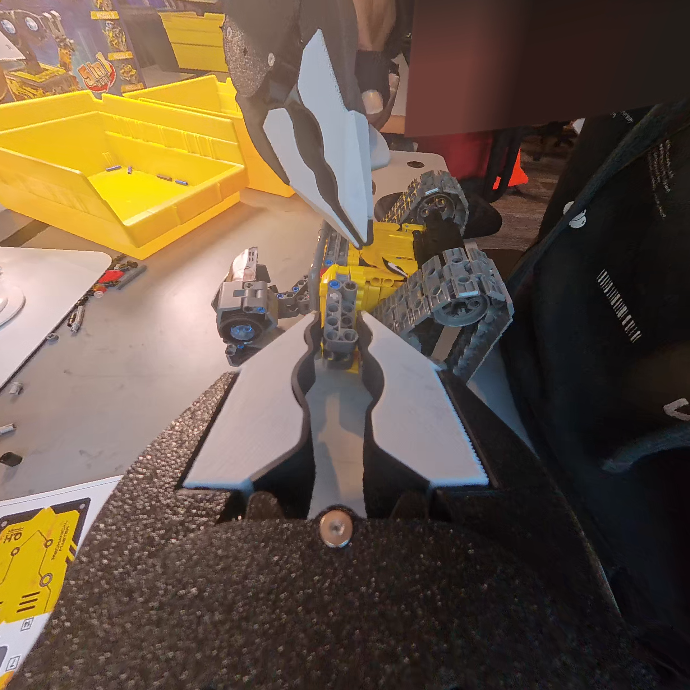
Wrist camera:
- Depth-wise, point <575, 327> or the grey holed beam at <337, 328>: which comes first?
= grey holed beam at <337, 328>
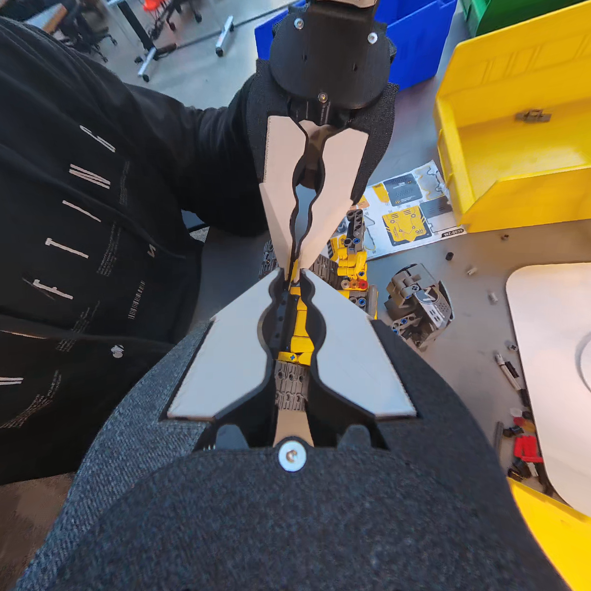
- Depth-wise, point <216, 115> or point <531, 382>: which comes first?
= point <531, 382>
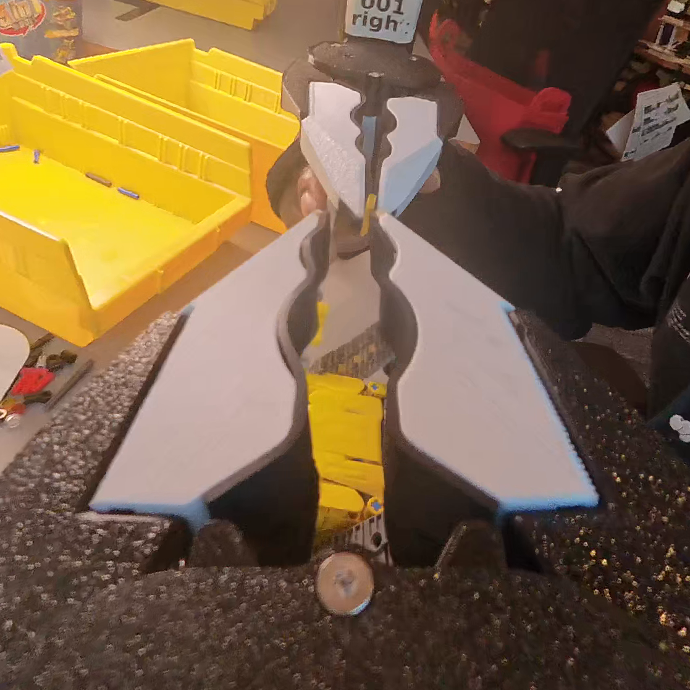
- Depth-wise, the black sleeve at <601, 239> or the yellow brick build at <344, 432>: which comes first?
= yellow brick build
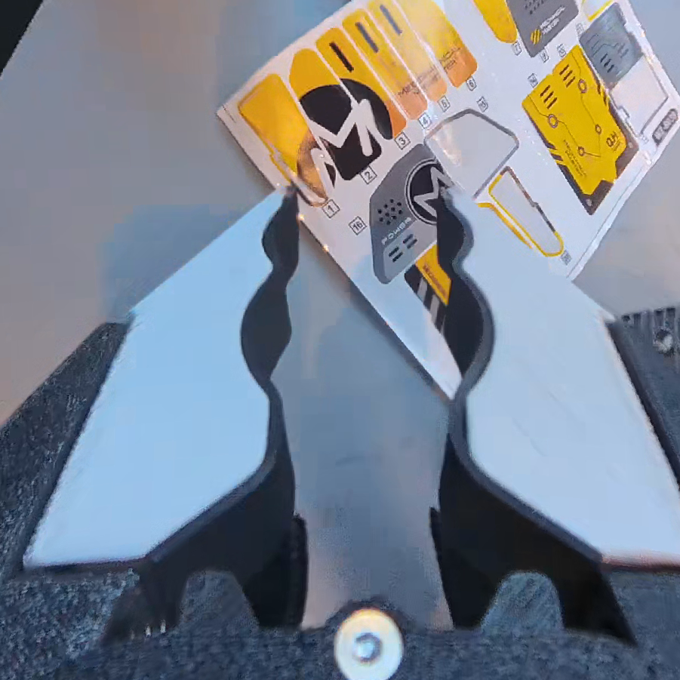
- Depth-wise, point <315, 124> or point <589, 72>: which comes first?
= point <315, 124>
